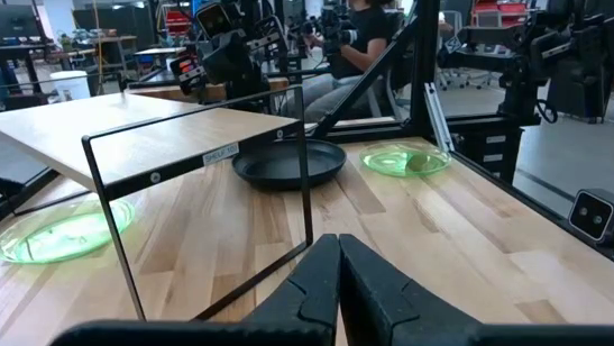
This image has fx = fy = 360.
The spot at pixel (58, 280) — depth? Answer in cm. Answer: Roughly 38.8 cm from the viewpoint.
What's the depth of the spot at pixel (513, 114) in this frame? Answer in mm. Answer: 820 mm.
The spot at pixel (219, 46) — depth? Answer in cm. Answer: Looks like 52.8 cm.
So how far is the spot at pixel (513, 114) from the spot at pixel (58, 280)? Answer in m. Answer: Close to 0.890 m.
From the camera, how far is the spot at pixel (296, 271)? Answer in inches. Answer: The camera is 3.1 in from the spot at pixel (296, 271).
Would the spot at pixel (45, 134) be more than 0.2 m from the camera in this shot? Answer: Yes
